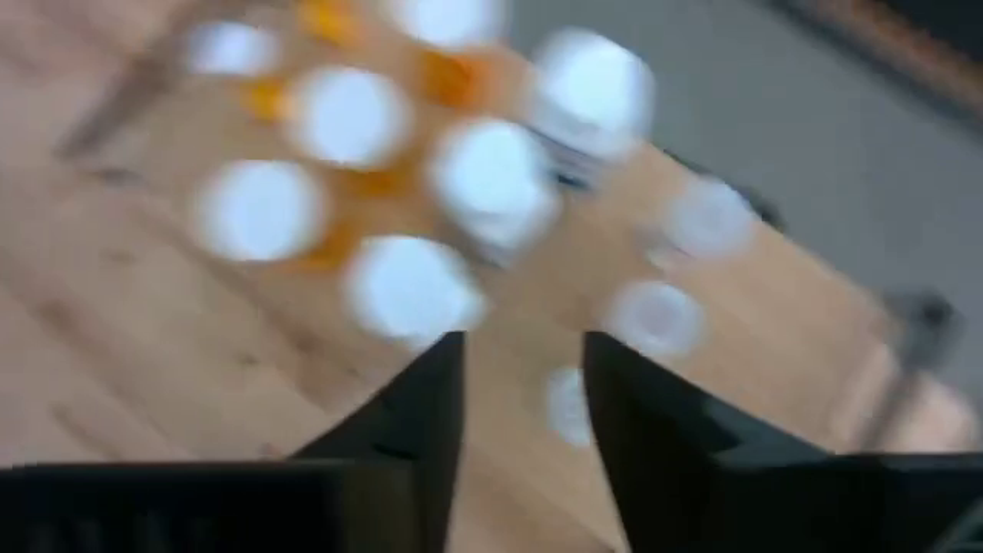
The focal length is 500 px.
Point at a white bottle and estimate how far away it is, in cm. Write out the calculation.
Position in the image: (489, 175)
Edge pixels: (452, 219), (541, 148)
Size in pixels = sqrt((541 - 452)**2 + (219 - 148)**2) = 114 px
True size ~ 4.6 cm
Depth = focal length * true size / size in pixels = 500 * 4.6 / 114 = 20.2 cm
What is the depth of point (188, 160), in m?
0.278
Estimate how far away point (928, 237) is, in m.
1.152
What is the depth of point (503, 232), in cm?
21.4
